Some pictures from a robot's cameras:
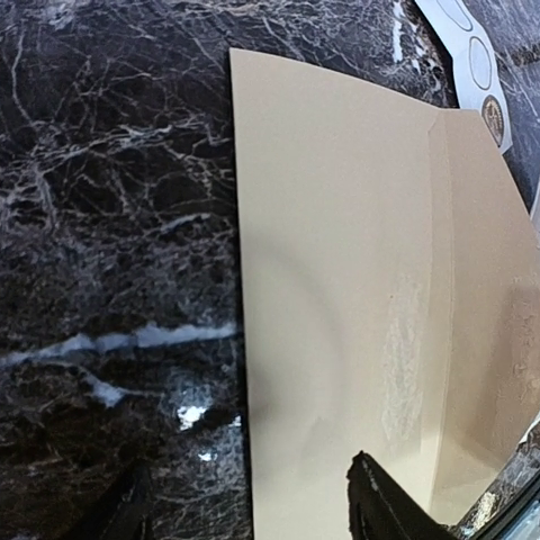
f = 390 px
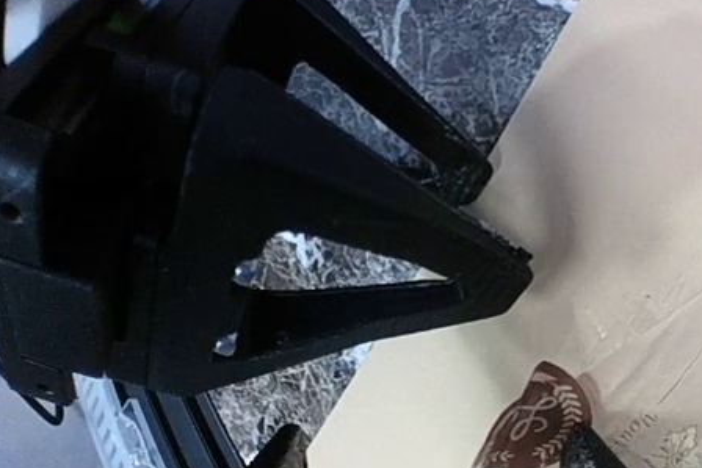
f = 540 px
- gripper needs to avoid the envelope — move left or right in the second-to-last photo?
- left
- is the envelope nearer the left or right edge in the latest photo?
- right
